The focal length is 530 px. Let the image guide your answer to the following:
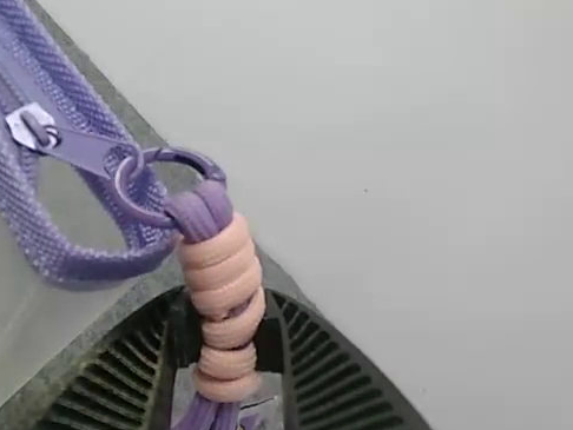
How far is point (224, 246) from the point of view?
0.344 feet

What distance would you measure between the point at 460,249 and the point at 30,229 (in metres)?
0.49

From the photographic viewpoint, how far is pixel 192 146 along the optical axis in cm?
55.0

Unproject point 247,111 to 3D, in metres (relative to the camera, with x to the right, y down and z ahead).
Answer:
(-0.039, -0.104, 0.527)

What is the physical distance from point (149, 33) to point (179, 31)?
3.2cm

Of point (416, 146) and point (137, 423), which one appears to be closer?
point (137, 423)

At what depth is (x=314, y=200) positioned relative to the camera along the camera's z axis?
0.55 metres

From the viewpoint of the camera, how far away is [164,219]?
0.350 ft

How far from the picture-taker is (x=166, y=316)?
0.370ft

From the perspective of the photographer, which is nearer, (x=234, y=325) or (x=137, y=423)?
(x=137, y=423)

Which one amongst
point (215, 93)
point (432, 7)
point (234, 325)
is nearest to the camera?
point (234, 325)

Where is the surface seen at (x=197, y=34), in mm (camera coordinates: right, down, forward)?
(-86, -175, 509)

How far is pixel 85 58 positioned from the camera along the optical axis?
1.735 feet

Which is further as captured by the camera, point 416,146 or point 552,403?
point 552,403

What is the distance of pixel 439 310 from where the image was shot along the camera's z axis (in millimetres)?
569

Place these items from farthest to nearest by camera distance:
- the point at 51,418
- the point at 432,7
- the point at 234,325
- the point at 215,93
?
1. the point at 215,93
2. the point at 432,7
3. the point at 234,325
4. the point at 51,418

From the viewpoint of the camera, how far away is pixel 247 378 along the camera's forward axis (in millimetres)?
116

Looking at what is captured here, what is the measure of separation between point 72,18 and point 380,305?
1.430 feet

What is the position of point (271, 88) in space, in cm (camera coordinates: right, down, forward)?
(-1.4, -12.3, 51.4)

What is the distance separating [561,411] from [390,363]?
7.26 inches

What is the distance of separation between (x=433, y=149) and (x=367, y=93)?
0.268ft

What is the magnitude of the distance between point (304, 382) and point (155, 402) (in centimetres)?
2.6

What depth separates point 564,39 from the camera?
45.3 centimetres
